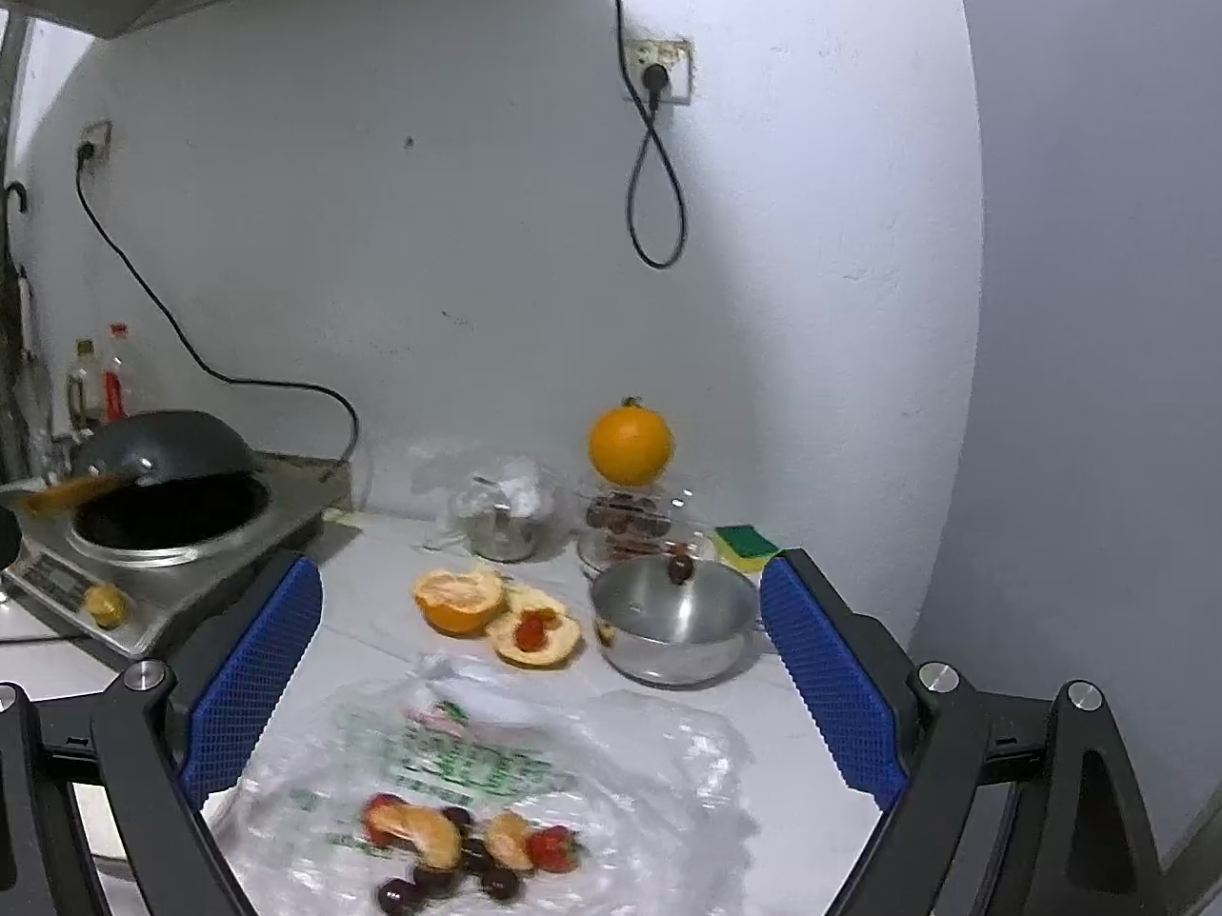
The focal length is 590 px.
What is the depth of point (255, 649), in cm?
8.2
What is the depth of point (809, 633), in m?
0.092
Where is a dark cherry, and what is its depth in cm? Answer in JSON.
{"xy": [498, 880], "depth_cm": 26.2}
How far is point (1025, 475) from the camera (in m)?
0.392
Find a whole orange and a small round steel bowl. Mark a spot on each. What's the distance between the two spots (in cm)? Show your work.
Whole orange: at (631, 446), depth ≈ 62.7 cm
Small round steel bowl: at (668, 630), depth ≈ 50.8 cm
Difference across the image ≈ 16.6 cm
Depth difference = 62.7 - 50.8 = 11.9 cm
Total distance = sqrt(difference across the image^2 + depth difference^2) = sqrt(16.6^2 + 11.9^2) = 20.4 cm
